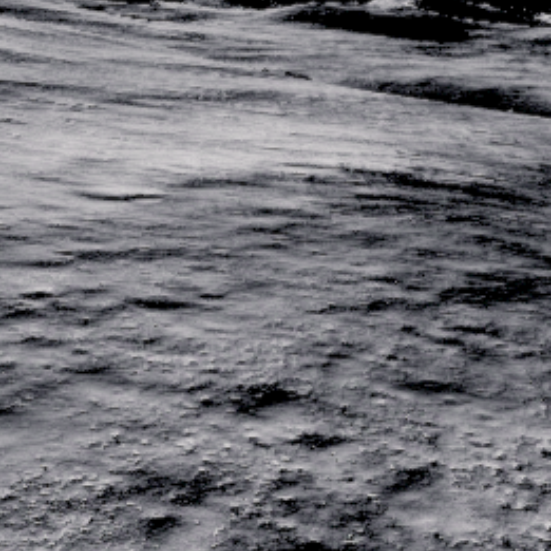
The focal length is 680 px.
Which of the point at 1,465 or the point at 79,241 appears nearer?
the point at 1,465

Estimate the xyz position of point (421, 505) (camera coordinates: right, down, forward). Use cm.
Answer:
(149, 236, 662)

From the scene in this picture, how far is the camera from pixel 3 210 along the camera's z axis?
14.7 m

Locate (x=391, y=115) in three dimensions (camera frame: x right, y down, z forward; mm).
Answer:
(6335, -8405, 39585)

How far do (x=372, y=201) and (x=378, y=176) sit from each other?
3613mm

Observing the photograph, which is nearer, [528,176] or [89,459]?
[89,459]

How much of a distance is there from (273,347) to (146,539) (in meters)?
4.44

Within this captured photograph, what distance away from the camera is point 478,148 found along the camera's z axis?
104ft

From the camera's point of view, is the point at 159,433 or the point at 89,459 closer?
the point at 89,459

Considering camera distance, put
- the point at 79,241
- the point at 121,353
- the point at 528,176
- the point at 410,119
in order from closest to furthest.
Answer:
the point at 121,353, the point at 79,241, the point at 528,176, the point at 410,119

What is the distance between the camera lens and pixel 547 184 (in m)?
26.4

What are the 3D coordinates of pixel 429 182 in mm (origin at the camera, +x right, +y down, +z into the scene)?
(5014, -2842, 23140)

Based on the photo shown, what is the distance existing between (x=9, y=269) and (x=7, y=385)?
4.02m

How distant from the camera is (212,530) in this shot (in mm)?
5875

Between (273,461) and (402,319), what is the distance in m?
5.06

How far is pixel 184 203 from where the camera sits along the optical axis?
16.9 meters

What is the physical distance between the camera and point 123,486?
633cm

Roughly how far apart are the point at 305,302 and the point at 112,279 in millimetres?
3277

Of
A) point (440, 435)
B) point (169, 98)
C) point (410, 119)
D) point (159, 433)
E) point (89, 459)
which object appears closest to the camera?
point (89, 459)

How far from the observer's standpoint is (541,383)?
9952 mm

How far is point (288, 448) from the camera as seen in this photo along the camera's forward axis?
24.0 feet

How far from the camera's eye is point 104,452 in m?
6.84

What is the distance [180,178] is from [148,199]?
2677mm
